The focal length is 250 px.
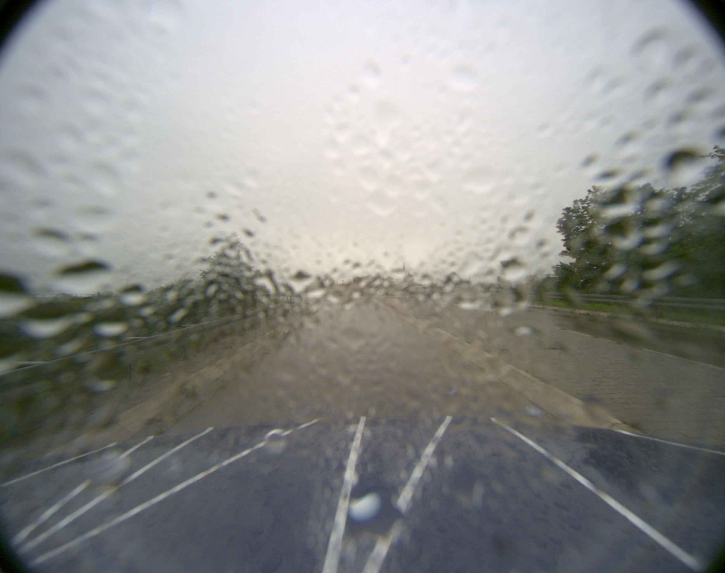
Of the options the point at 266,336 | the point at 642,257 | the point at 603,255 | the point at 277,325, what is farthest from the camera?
the point at 603,255

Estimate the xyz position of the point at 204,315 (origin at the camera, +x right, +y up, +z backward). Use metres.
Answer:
(-12.74, -2.12, -20.37)

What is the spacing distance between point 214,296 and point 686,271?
28744 millimetres

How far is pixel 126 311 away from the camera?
28739 mm

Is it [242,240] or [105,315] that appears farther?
[105,315]

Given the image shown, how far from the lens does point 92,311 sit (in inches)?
1175

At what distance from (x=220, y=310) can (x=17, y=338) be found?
28.7 metres

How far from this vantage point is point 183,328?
18.7m

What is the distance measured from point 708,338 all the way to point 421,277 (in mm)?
29057

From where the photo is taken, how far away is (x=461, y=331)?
7.44 metres

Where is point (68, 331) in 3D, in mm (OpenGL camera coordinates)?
(-32954, -4667, -28446)

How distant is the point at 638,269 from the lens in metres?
15.8

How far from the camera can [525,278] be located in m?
40.7

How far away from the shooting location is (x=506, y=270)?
23897 millimetres

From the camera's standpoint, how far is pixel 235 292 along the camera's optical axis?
21590 mm

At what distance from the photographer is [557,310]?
45.0 feet

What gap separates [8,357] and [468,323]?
44.4 metres

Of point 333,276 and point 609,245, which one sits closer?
point 609,245

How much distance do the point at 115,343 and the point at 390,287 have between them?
109 feet

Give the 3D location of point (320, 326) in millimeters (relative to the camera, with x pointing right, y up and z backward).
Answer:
(-1838, -1543, -10726)

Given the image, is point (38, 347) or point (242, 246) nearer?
point (242, 246)

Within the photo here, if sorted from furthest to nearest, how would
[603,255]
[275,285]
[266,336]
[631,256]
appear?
1. [275,285]
2. [603,255]
3. [631,256]
4. [266,336]

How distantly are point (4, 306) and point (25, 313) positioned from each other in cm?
935
